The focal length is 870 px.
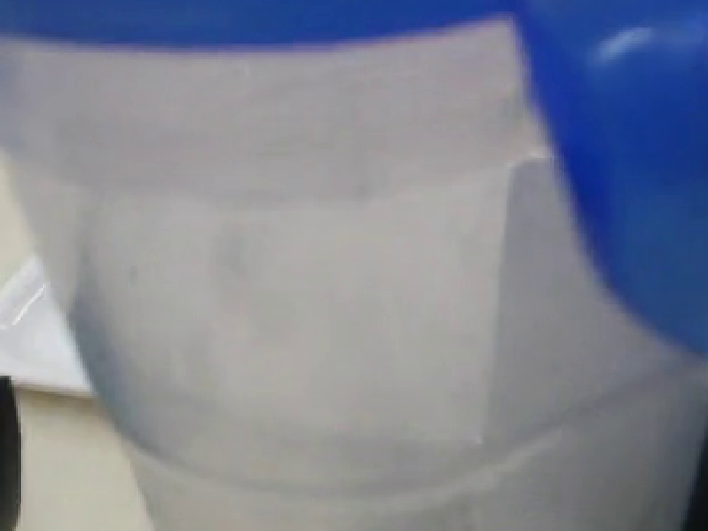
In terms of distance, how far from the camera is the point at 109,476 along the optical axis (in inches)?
8.88

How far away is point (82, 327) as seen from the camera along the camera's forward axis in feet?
0.899

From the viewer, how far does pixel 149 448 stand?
22.9 cm

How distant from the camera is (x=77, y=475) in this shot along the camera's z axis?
0.227 metres

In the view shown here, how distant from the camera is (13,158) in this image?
371 mm

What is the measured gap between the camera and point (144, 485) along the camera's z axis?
0.729ft

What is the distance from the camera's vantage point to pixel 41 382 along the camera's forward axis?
248 mm

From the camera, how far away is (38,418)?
24.5 centimetres
